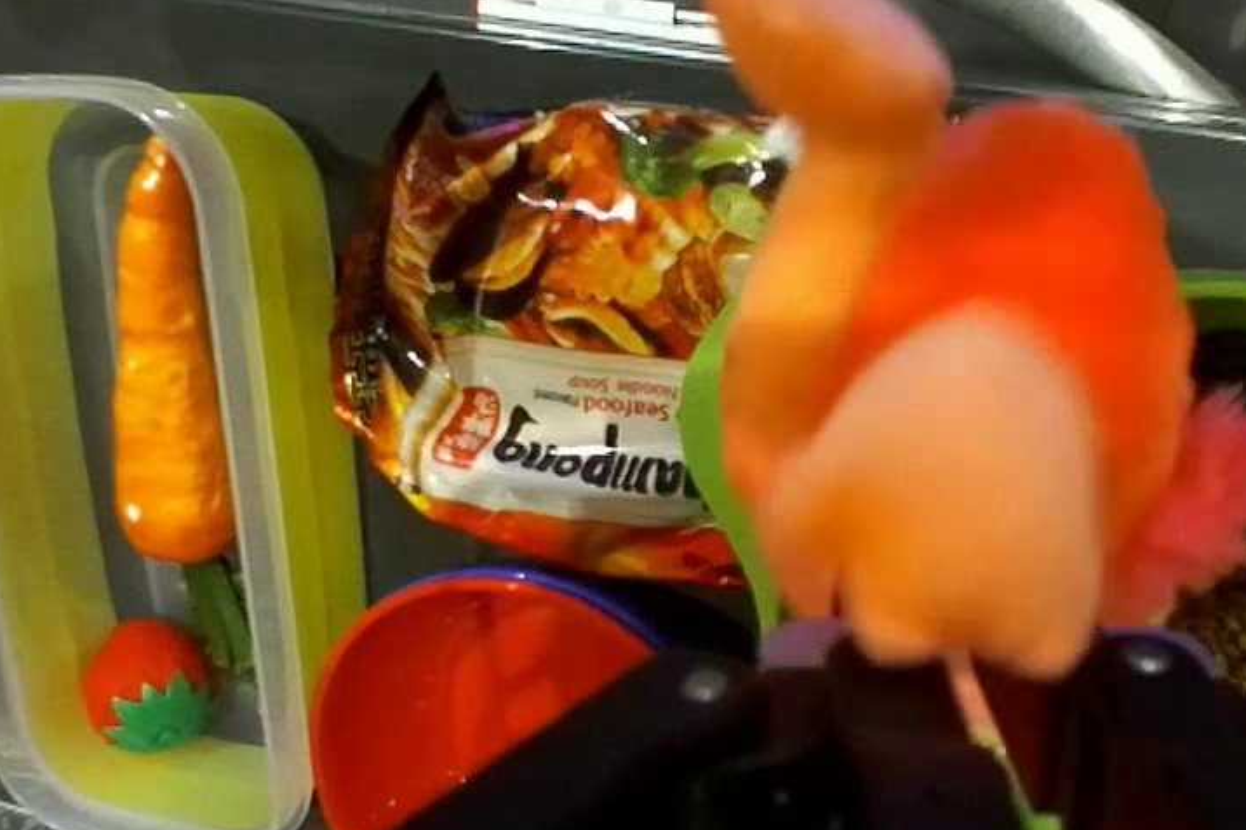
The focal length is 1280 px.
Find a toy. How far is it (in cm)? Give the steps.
Location: (145, 684)
Edges: (82, 684), (214, 684)
Apparent size = 214 - 82 = 132 px
Real size ~ 4.2 cm
Distance = focal length * real size / apparent size = 1280 * 4.2 / 132 = 40.7 cm
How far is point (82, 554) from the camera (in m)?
0.435
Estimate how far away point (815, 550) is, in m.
0.153
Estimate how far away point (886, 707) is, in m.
0.119
